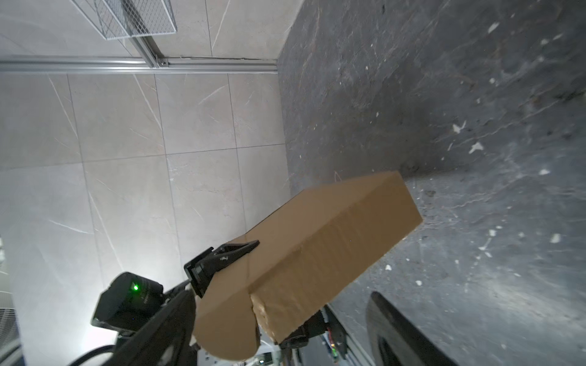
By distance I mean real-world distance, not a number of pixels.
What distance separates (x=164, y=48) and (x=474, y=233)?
84.9cm

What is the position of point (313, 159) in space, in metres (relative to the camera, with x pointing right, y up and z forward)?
(0.088, 0.058, 0.532)

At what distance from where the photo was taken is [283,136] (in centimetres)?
84.9

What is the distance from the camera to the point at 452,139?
0.671 ft

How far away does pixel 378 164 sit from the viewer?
12.20 inches

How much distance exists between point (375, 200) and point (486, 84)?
0.132 meters

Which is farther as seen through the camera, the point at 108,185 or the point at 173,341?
the point at 108,185

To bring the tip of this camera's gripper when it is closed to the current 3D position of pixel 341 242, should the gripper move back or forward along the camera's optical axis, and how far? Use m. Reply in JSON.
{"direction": "forward", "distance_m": 0.072}

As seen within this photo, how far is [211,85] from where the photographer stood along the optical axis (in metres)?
0.770

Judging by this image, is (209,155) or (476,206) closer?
(476,206)

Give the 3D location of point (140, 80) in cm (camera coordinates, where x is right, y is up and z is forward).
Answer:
(-47.9, 33.7, 71.1)

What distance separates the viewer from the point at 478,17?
0.174 m

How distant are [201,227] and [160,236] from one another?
0.140m

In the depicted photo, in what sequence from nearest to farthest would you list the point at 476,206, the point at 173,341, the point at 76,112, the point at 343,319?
the point at 173,341
the point at 476,206
the point at 343,319
the point at 76,112

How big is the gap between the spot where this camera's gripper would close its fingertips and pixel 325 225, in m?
0.083

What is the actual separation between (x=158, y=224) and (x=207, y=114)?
416 millimetres

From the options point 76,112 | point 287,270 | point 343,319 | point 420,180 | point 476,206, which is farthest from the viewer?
point 76,112

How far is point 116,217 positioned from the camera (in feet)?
2.324

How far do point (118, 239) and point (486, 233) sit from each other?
3.024 feet

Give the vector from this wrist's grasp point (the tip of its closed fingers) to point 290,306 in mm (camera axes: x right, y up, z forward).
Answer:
(9, -37, 62)

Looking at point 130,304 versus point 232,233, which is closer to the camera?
point 130,304

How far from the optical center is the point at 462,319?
217mm

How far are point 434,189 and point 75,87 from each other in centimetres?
98.5

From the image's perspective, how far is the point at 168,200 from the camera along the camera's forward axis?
2.452 ft

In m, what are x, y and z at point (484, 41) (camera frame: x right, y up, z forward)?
(0.172, 0.111, 0.172)

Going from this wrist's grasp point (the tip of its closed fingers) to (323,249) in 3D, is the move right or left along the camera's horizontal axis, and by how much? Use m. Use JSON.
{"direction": "right", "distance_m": 0.036}

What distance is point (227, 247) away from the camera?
30.5 cm
